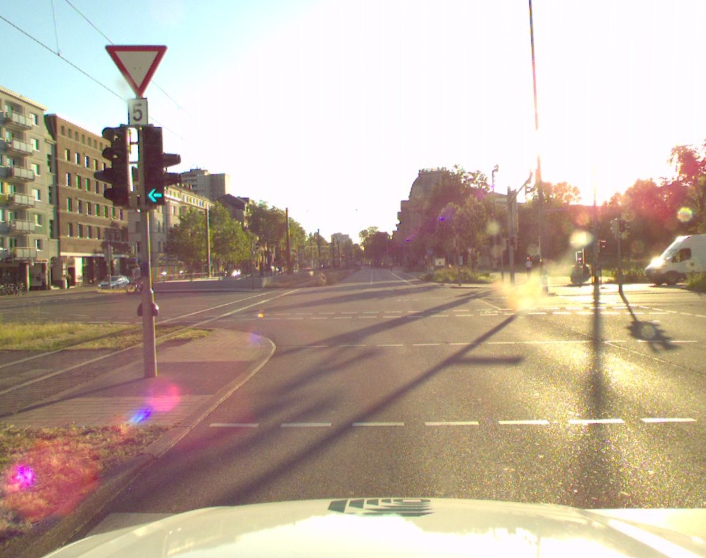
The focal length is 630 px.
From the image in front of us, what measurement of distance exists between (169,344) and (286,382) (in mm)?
5404

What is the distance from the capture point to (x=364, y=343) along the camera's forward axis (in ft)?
39.5

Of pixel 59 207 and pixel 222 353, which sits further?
pixel 59 207

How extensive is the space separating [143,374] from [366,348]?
3975 millimetres

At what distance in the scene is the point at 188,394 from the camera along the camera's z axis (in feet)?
24.6

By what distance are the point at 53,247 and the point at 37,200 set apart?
19.4 ft

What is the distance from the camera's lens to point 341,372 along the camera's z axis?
28.9 feet

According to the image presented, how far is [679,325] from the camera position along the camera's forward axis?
14348 millimetres

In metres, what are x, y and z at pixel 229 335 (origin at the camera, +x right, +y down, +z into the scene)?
(-2.72, 1.22, 13.99)

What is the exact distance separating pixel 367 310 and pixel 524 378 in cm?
1245

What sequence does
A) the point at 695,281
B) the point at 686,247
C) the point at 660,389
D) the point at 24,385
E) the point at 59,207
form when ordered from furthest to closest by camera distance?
the point at 59,207, the point at 686,247, the point at 695,281, the point at 24,385, the point at 660,389

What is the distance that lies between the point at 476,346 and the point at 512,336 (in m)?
1.76

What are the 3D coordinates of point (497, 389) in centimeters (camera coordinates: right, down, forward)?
(170, 127, 733)

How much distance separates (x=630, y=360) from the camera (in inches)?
373

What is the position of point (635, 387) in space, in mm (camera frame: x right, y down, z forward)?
(3347, 1264, 7346)

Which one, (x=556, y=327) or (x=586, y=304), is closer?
(x=556, y=327)

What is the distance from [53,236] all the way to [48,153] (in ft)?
31.6

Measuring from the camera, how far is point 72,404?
7204 millimetres

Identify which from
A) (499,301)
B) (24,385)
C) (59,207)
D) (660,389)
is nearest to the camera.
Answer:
(660,389)

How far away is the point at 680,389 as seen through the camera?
7228mm

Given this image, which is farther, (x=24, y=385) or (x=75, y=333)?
(x=75, y=333)

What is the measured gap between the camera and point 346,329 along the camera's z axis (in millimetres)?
14860

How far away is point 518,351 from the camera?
1051cm
